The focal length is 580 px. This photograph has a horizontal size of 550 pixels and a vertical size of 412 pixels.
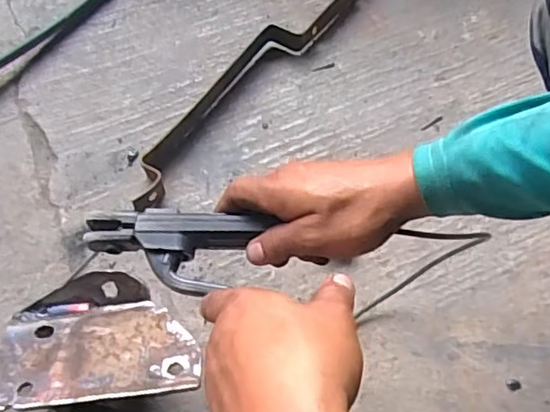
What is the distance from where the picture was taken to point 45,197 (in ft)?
2.25

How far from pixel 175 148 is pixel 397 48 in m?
0.33

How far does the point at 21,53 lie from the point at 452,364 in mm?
660

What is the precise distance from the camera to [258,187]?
40.8 cm

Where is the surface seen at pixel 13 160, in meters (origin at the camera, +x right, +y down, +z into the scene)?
(-0.325, -0.058, 0.706)

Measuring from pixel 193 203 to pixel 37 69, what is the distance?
30.1 centimetres

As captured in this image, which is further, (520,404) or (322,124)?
(322,124)

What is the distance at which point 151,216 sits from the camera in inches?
16.88

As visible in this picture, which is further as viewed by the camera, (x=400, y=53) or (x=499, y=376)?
(x=400, y=53)

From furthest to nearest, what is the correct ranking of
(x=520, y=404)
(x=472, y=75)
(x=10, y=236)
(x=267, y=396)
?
(x=472, y=75) → (x=10, y=236) → (x=520, y=404) → (x=267, y=396)

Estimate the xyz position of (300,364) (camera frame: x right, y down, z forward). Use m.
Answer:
(0.011, 0.069, 0.267)

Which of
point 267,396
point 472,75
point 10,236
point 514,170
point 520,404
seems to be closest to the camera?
point 267,396

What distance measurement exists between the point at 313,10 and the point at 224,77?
0.18 m

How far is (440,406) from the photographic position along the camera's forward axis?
1.912 feet

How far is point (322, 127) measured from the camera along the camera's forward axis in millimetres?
722

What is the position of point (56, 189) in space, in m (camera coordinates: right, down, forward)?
(-0.261, -0.021, 0.686)

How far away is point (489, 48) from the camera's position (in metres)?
0.78

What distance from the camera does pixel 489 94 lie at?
0.74 m

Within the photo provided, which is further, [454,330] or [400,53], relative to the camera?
[400,53]

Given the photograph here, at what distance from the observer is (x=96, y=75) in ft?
2.50

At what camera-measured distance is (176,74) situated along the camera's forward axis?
75.8cm

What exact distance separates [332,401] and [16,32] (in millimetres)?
745

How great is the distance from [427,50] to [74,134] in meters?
0.48
